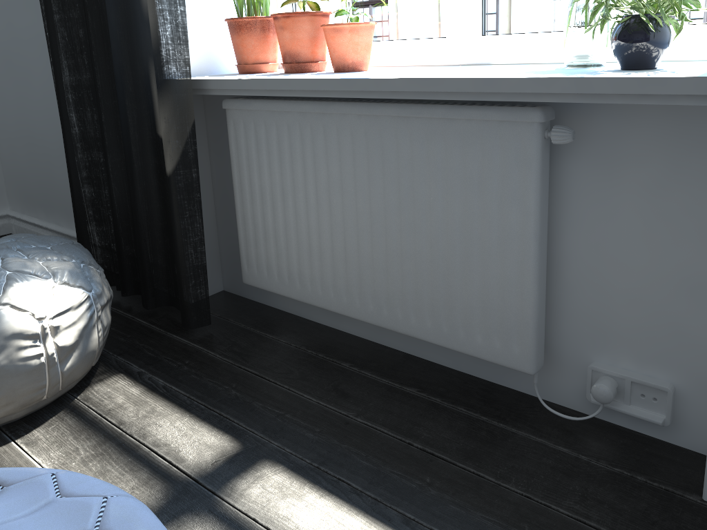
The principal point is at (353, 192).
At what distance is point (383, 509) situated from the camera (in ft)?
3.72

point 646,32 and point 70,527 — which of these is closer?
point 70,527

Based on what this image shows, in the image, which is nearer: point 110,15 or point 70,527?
point 70,527

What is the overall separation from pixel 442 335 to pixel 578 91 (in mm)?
686

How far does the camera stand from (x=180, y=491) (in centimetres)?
121

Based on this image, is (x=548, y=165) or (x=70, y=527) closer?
(x=70, y=527)

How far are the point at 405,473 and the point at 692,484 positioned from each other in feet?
1.79

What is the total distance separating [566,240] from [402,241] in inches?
15.3

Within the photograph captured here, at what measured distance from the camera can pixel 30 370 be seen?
141cm

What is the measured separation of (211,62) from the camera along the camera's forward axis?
2.06 metres

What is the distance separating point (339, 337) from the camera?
181 centimetres

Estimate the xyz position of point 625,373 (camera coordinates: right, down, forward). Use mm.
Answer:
(577, 385, 1291)

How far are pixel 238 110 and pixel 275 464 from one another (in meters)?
0.98

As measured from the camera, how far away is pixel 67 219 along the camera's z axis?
266 cm

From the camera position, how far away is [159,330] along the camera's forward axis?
6.31 ft

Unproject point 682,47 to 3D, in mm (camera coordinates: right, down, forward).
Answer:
(770, -340, 1424)

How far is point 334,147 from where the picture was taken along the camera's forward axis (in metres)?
1.59

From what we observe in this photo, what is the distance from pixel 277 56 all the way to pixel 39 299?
1.03 metres

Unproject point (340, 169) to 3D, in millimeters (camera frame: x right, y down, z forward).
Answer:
(-33, -60, 1588)

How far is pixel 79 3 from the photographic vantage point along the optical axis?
1.93 m

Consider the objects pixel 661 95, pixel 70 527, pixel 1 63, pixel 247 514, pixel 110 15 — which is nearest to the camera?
pixel 70 527

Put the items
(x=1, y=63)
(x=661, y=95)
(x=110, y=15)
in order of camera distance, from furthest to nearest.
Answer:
(x=1, y=63) > (x=110, y=15) > (x=661, y=95)

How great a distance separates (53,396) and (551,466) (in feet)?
3.89
